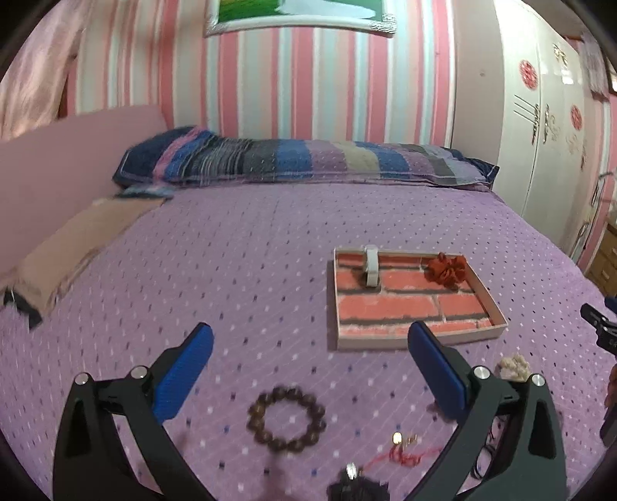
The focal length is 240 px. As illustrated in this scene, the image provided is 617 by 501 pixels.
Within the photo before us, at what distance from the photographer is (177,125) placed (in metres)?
1.449

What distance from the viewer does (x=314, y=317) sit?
39.9 centimetres

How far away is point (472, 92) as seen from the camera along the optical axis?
108.4 cm

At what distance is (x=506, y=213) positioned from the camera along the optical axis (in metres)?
0.878

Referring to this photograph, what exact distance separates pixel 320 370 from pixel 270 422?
0.106 metres

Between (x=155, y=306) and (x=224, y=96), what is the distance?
1.606 metres

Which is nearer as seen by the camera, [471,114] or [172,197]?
[172,197]

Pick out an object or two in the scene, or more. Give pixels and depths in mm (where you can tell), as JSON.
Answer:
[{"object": "striped pillow", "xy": [301, 161], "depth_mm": 1056}, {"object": "black flower clip", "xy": [356, 486]}, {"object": "pink headboard cushion", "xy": [58, 161]}, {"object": "brown bead bracelet", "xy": [286, 417]}, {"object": "white watch", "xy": [371, 266], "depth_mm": 461}, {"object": "rust scrunchie", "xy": [447, 270], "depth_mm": 468}]

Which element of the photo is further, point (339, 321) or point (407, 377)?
point (339, 321)

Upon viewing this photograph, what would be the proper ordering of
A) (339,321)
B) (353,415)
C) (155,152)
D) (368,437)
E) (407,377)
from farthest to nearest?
(155,152), (339,321), (407,377), (353,415), (368,437)

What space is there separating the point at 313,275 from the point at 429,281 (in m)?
0.259

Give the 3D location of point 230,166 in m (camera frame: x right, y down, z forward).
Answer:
(-0.379, -0.418, 1.049)

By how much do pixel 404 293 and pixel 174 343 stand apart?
0.437 m

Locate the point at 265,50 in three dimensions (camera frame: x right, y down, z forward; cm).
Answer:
(-30.4, -141.6, 119.0)

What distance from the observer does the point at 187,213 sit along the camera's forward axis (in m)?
0.773

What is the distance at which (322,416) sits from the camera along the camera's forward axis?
0.785 ft

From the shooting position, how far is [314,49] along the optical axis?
119.8 centimetres

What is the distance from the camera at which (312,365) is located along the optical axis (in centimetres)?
31.7
